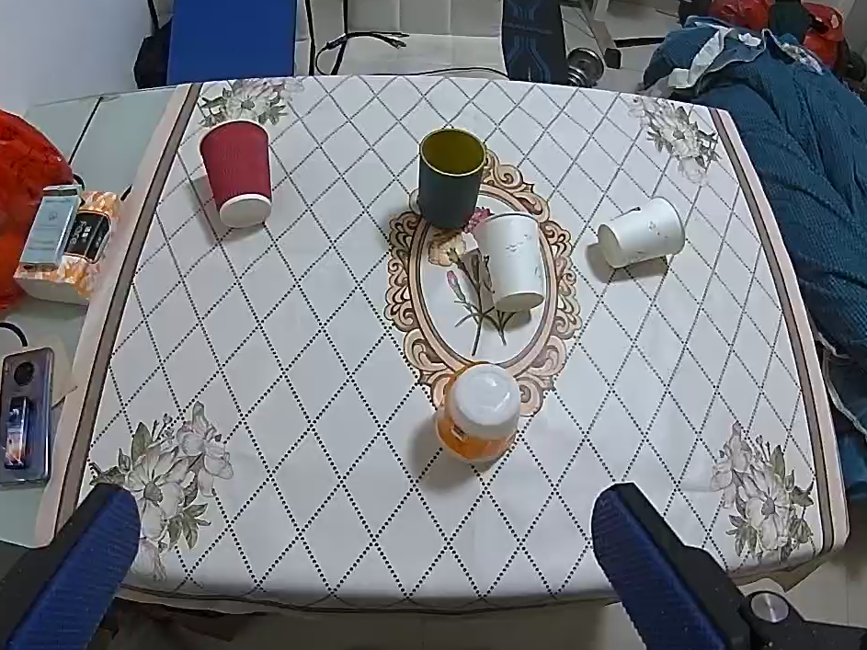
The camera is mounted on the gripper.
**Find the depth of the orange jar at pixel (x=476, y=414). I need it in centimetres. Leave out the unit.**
46.2

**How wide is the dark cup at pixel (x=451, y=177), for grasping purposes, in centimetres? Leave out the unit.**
6.8

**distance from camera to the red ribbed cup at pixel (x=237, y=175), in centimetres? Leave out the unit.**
63.2

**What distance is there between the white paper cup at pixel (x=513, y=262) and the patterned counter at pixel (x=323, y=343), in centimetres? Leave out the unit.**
21.7

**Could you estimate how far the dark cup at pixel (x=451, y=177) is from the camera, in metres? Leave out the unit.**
0.567

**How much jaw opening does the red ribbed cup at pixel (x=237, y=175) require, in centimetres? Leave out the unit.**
7.6

